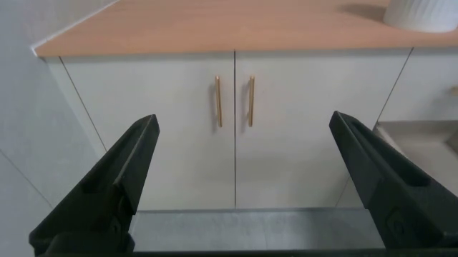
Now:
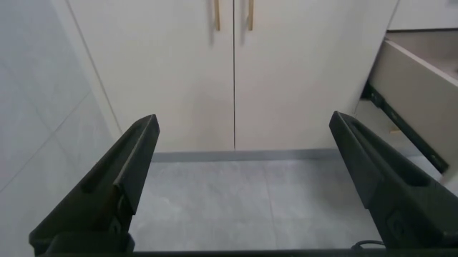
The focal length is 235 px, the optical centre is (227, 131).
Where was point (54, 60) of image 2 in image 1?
[70, 155]
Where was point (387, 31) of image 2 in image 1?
[377, 120]
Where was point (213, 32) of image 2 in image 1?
[216, 124]
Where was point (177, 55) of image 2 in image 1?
[182, 140]
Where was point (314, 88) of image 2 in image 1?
[310, 162]
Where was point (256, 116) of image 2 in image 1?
[256, 182]
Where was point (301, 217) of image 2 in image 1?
out of view
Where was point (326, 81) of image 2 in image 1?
[321, 157]
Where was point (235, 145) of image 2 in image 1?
[236, 202]
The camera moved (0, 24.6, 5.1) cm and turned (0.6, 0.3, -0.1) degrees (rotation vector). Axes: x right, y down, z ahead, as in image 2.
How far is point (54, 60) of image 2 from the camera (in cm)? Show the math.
Match in image 1: (70, 155)
Lens distortion: small
Corrected for the turn = (70, 155) rotated by (-0.6, -0.3, 0.1) degrees = (68, 157)
Parallax in y = 157 - 60 = 97 px
Pixels from centre = 157 - 131 = 26 px
Depth = (focal length · move down - pixels from centre · move ahead) / parallax = (235 · 24.6 - 26 · 5.1) / 97 = (5781 - 132.6) / 97 = 5648.4 / 97 = 58.2 cm
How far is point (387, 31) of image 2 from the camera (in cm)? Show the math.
Match in image 1: (377, 120)
Lens distortion: small
Corrected for the turn = (377, 120) rotated by (-0.6, -0.3, 0.1) degrees = (375, 123)
Parallax in y = 123 - 31 = 92 px
Pixels from centre = 123 - 131 = -8 px
Depth = (focal length · move down - pixels from centre · move ahead) / parallax = (235 · 24.6 - (-8) · 5.1) / 92 = (5781 - (-40.8)) / 92 = 5821.8 / 92 = 63.3 cm
